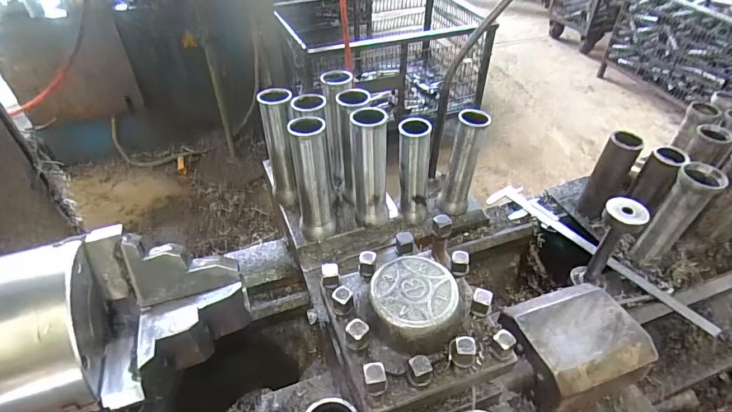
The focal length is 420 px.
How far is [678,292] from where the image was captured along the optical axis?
67.6 cm

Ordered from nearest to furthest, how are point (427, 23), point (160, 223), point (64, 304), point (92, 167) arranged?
point (64, 304) → point (160, 223) → point (92, 167) → point (427, 23)

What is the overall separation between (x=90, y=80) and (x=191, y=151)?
0.552 metres

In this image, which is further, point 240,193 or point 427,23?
point 427,23

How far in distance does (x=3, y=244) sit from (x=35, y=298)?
13.62 inches

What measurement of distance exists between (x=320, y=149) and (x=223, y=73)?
1.633 m

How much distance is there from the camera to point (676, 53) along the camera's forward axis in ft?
7.278

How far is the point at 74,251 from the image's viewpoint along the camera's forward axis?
432 millimetres

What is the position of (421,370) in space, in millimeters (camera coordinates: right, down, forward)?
(47, 138, 354)

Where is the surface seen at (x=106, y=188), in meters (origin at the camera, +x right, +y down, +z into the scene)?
(-1.305, -0.088, 2.121)

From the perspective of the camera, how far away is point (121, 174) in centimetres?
219.8

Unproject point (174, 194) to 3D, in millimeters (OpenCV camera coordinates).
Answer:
(-958, -57, 2113)

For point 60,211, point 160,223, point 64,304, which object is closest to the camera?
point 64,304

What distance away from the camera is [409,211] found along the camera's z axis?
0.757 m

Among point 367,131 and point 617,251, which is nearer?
point 367,131

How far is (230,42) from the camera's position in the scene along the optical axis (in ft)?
6.577

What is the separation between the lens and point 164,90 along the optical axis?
2165 mm

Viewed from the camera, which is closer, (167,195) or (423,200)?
(423,200)

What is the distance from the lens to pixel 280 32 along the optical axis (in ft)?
6.954

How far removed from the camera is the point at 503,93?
2680 mm

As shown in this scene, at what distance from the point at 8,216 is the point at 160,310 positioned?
1.309 ft

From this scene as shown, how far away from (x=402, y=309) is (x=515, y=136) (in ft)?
7.270

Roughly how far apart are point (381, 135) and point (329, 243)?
0.190 metres
